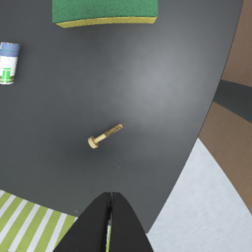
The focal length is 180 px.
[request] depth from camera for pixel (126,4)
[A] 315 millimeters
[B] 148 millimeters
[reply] [B]
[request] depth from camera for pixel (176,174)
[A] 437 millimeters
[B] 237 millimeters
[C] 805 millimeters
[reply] [B]
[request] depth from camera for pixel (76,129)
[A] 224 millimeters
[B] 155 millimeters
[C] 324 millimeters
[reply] [A]
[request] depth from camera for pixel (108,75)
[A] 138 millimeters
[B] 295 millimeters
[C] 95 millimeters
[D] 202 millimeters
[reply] [D]
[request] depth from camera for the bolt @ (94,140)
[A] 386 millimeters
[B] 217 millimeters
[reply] [B]
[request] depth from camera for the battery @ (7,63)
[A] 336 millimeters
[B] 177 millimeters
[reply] [B]
